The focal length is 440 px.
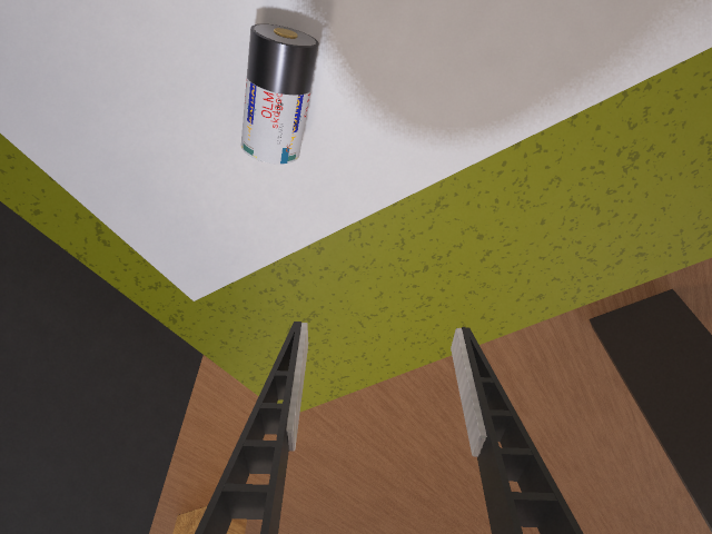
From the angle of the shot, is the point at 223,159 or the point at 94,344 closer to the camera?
the point at 223,159

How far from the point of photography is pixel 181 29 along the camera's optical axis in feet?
0.74

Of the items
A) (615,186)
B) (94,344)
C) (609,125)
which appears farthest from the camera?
(94,344)

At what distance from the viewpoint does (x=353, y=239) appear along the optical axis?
0.31 metres

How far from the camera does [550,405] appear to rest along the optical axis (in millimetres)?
1896

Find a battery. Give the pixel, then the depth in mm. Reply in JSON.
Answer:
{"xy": [277, 92], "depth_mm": 214}

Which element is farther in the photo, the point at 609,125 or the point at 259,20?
the point at 609,125

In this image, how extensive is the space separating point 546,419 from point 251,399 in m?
1.30

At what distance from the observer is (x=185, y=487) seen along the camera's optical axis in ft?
7.58

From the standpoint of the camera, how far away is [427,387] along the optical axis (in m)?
1.79

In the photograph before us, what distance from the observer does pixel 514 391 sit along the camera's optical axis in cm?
182.0

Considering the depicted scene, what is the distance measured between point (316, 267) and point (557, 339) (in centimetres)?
152.6

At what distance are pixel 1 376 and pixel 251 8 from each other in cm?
40.9

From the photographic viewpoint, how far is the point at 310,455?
2124 mm

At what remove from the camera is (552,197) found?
0.29 m

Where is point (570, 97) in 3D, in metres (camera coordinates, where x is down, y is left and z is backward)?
(-0.097, -0.123, -0.252)

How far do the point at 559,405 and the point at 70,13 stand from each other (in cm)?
209.2

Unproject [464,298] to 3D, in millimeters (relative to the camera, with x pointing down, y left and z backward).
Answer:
(26, -87, -354)
